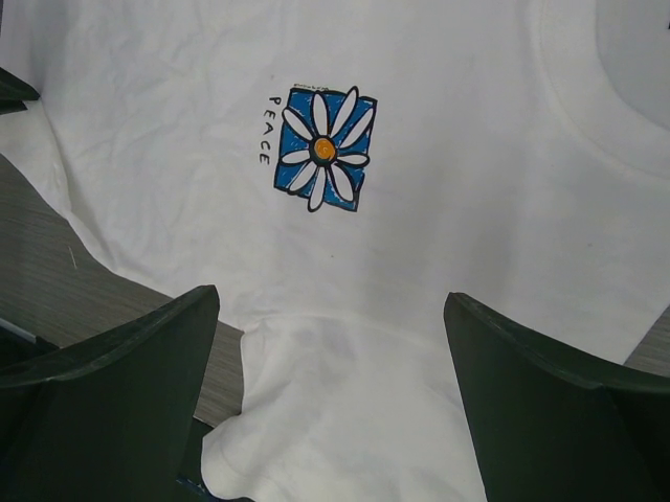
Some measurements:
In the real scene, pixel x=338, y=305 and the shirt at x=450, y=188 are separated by 4.2 in, point to point.
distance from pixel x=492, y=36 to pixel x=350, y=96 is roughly 3.6 in
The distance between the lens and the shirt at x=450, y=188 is 9.7 in.
